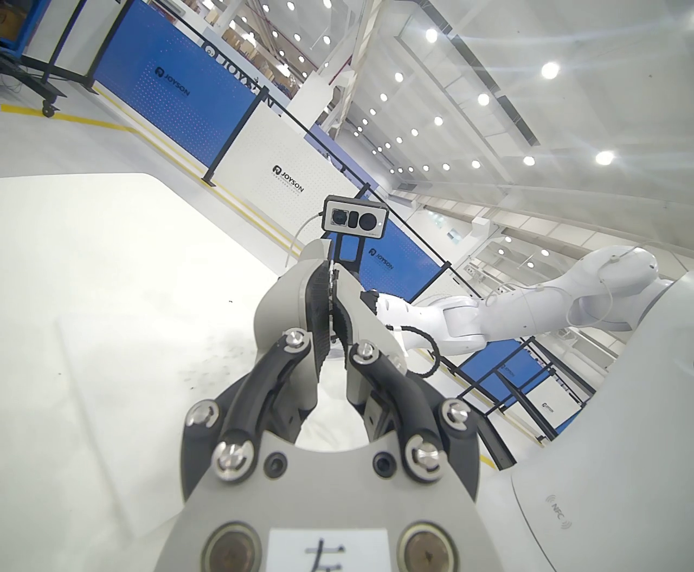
The spot at (x=360, y=155) is how far from the camera, in feet? 19.6
Which of the spot at (x=380, y=105) or the spot at (x=123, y=58) is the shorter distance from the camera? spot at (x=123, y=58)
need distance the spot at (x=532, y=60) to the spot at (x=360, y=155)
In feet, please. 12.2
